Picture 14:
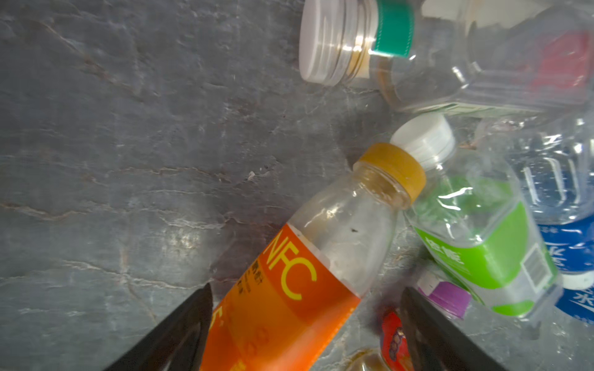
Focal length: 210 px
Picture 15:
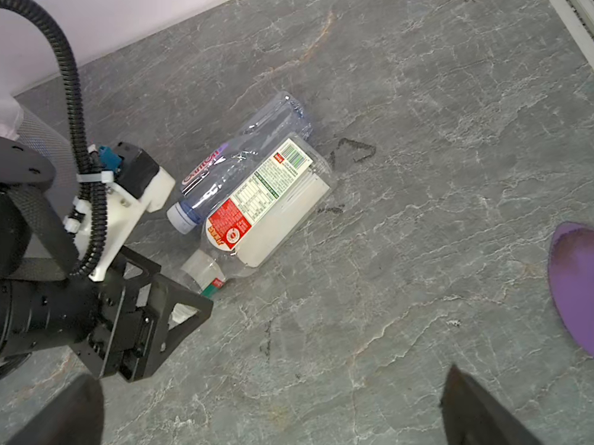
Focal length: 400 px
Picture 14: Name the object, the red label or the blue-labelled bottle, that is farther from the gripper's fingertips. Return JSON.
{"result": "blue-labelled bottle"}
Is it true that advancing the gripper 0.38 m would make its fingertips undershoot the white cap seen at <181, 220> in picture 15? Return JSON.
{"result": false}
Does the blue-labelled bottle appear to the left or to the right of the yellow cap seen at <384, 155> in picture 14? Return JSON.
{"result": "right"}
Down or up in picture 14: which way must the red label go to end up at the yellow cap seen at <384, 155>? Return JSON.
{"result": "up"}
